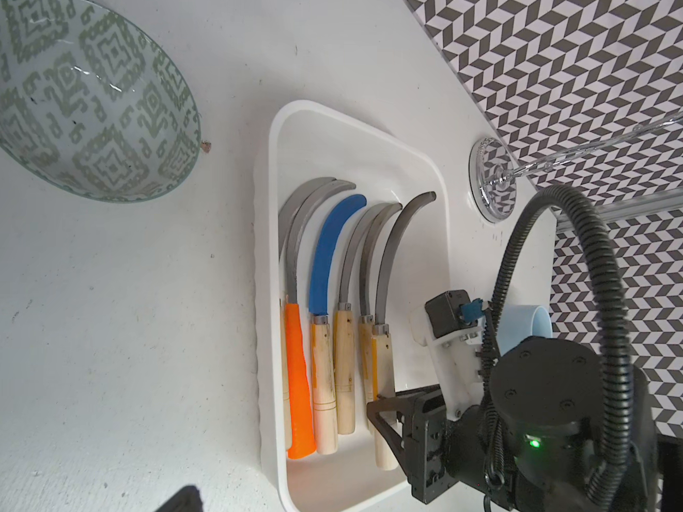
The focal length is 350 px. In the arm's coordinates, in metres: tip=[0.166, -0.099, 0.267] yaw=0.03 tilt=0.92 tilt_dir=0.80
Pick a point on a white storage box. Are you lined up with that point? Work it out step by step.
White storage box: at (342, 137)
Going straight down, the gripper lands at: (137, 389)
Offset right in the image ≈ 0.157 m
Offset up in the image ≈ 0.232 m
Image right, in the arm's axes = (cos(yaw), sin(yaw)) = (cos(0.03), sin(0.03)) = (1.000, 0.030)
Image up, in the arm's axes = (-sin(yaw), cos(yaw)) = (-0.030, 1.000)
Move = offset right × image right + offset up × image up = 0.157 × (1.000, 0.030) + 0.232 × (-0.030, 1.000) = (0.150, 0.237) m
New position = tip + move = (0.166, -0.099) + (0.150, 0.237) = (0.316, 0.138) m
Distance to move = √(0.150² + 0.237²) = 0.280 m
Lined up (within 0.02 m)? 0.280 ≥ 0.02, so no
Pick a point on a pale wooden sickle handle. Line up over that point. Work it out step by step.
Pale wooden sickle handle: at (384, 368)
Going straight down, the gripper lands at: (137, 389)
Offset right in the image ≈ 0.227 m
Offset up in the image ≈ 0.007 m
Image right, in the arm's axes = (cos(yaw), sin(yaw)) = (cos(0.03), sin(0.03)) = (1.000, 0.030)
Image up, in the arm's axes = (-sin(yaw), cos(yaw)) = (-0.030, 1.000)
Move = offset right × image right + offset up × image up = 0.227 × (1.000, 0.030) + 0.007 × (-0.030, 1.000) = (0.227, 0.014) m
New position = tip + move = (0.166, -0.099) + (0.227, 0.014) = (0.393, -0.085) m
Distance to move = √(0.227² + 0.014²) = 0.227 m
Lined up to begin with (within 0.02 m)? 0.227 ≥ 0.02, so no
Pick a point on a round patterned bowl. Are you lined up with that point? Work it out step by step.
Round patterned bowl: at (78, 94)
Going straight down, the gripper lands at: (137, 389)
Offset right in the image ≈ -0.054 m
Offset up in the image ≈ 0.204 m
Image right, in the arm's axes = (cos(yaw), sin(yaw)) = (cos(0.03), sin(0.03)) = (1.000, 0.030)
Image up, in the arm's axes = (-sin(yaw), cos(yaw)) = (-0.030, 1.000)
Move = offset right × image right + offset up × image up = -0.054 × (1.000, 0.030) + 0.204 × (-0.030, 1.000) = (-0.060, 0.202) m
New position = tip + move = (0.166, -0.099) + (-0.060, 0.202) = (0.106, 0.103) m
Distance to move = √((-0.060)² + 0.202²) = 0.211 m
Lined up (within 0.02 m)? 0.211 ≥ 0.02, so no
